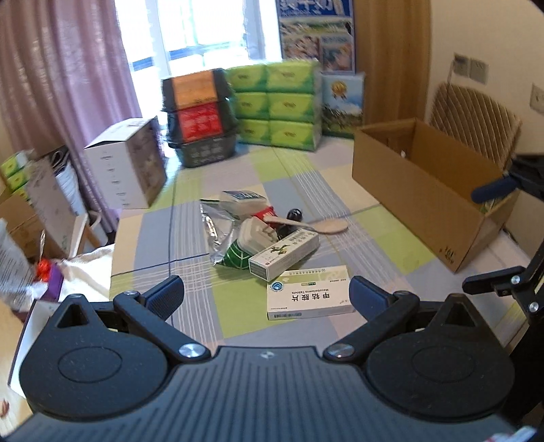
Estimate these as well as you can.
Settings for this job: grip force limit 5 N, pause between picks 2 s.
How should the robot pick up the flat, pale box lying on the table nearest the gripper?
Grip it gently by its opposite edges so the thin sides don't get crushed.
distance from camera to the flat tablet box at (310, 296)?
Approximately 0.333 m.
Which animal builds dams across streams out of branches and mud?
The beaver
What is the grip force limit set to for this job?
The grip force limit is set to 5 N.
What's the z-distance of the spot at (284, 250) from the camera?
Approximately 0.378 m.
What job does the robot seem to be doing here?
It seems to be picking or sorting the small packaged items on the table.
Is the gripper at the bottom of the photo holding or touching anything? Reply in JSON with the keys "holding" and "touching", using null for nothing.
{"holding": null, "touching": null}
